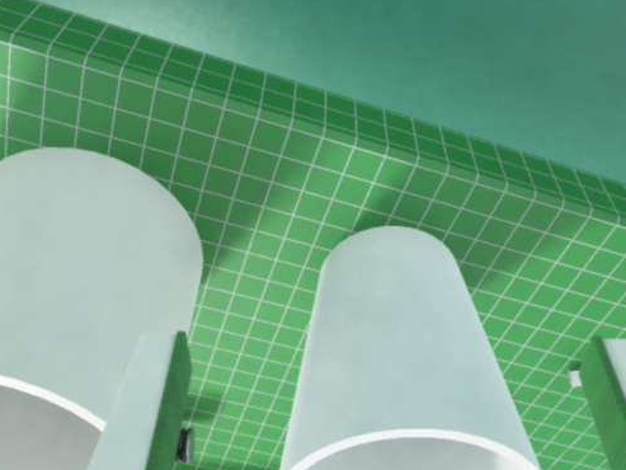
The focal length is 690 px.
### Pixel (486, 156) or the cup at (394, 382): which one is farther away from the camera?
pixel (486, 156)

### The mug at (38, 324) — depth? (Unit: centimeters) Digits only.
17

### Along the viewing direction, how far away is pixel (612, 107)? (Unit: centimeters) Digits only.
116

